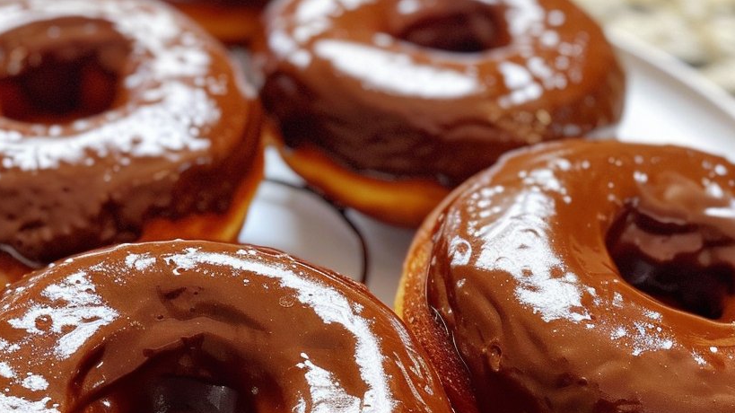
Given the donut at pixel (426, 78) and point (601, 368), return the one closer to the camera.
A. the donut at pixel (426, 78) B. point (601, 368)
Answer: B.
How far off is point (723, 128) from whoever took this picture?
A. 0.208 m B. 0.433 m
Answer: B.
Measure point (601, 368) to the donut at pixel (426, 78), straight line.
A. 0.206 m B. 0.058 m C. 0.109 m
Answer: C.
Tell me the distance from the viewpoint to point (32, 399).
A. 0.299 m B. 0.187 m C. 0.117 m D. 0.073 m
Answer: A.
